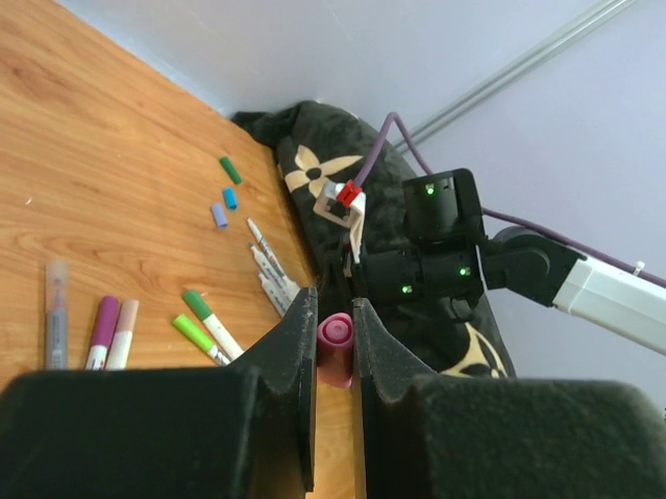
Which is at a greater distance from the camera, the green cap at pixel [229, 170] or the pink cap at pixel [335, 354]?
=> the green cap
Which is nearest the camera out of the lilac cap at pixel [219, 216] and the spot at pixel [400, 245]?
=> the lilac cap at pixel [219, 216]
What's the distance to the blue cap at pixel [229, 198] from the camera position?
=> 541 millimetres
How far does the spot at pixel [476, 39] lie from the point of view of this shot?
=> 787 millimetres
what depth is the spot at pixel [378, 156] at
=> 685 millimetres
